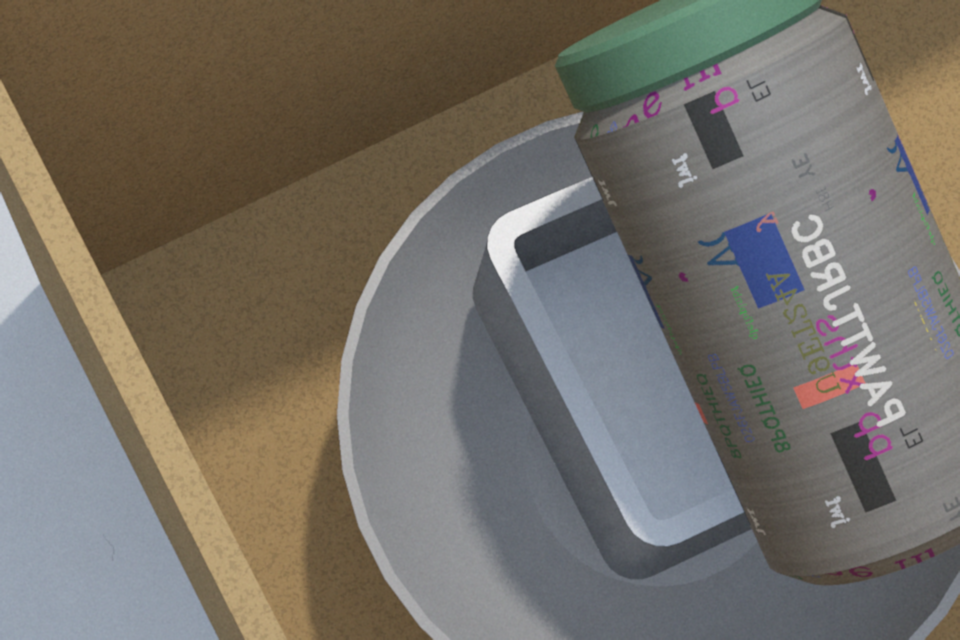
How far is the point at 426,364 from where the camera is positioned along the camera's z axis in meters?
0.700

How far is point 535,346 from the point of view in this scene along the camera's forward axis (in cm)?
65.0

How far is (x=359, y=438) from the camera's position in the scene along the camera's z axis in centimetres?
66.6

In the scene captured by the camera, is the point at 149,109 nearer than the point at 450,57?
Yes

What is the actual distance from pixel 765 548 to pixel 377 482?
4.69 inches

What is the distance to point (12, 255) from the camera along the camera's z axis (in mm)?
736

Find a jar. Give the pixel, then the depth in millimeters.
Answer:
(785,271), 568 millimeters

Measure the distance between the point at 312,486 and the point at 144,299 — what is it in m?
0.077

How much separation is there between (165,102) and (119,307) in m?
0.099

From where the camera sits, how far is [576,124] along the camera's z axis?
2.271 feet

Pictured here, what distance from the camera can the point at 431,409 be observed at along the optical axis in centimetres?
70.0

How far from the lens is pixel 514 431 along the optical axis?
713mm

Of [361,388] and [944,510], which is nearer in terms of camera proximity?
[944,510]

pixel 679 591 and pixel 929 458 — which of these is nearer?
pixel 929 458

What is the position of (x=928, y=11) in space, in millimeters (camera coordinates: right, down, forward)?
(141, -97, 766)

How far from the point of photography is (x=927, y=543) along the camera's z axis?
1.899 feet

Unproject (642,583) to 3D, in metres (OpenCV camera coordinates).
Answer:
(0.047, 0.076, 0.700)

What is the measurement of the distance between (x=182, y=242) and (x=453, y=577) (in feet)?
0.454
